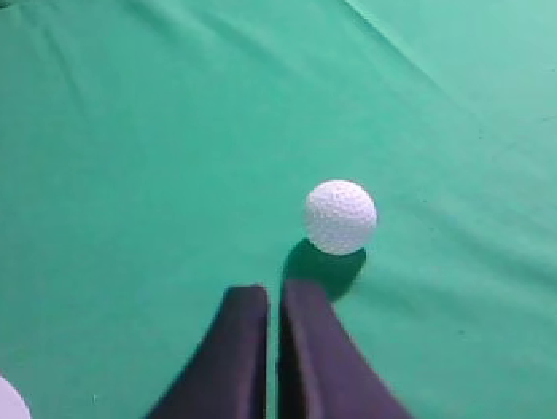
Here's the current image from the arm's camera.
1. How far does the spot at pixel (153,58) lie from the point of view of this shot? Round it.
about 0.59 meters
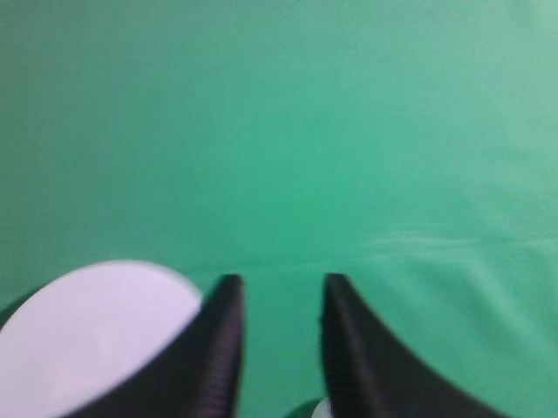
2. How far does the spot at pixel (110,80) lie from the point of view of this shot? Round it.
about 0.24 meters
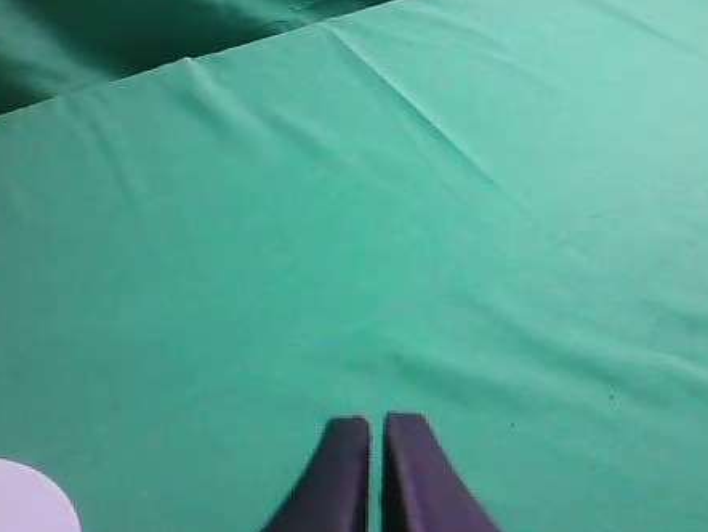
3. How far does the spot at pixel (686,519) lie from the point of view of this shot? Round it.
about 0.34 meters
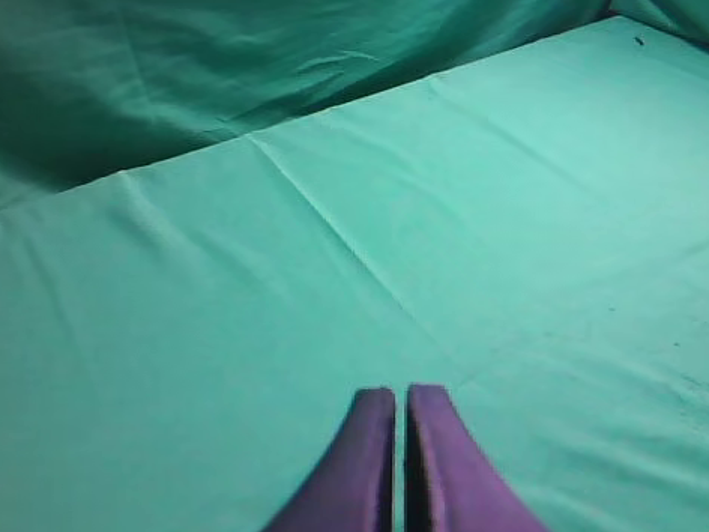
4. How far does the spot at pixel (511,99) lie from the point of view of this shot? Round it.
about 0.81 meters
